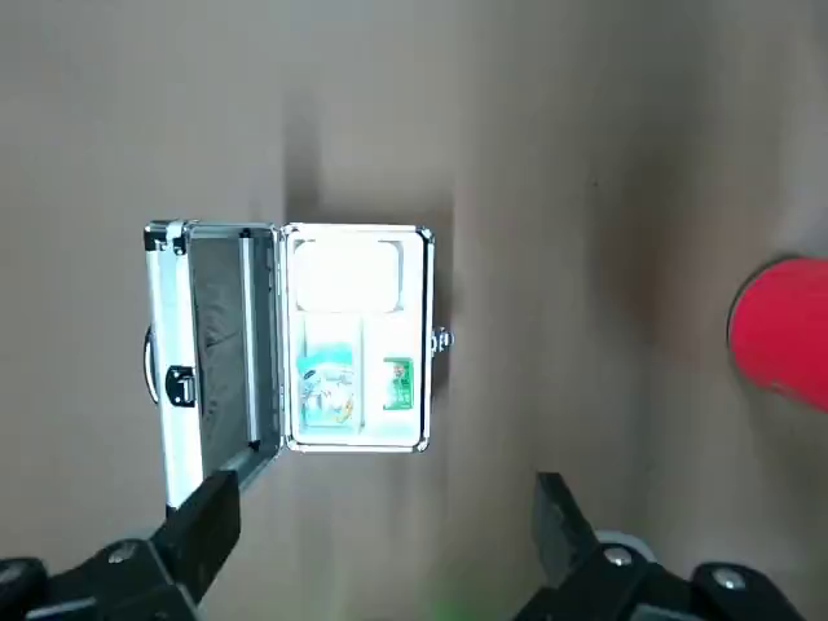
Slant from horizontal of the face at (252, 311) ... 48°
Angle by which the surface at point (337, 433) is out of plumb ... 52°
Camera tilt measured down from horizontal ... 81°
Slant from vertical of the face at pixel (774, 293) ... 1°
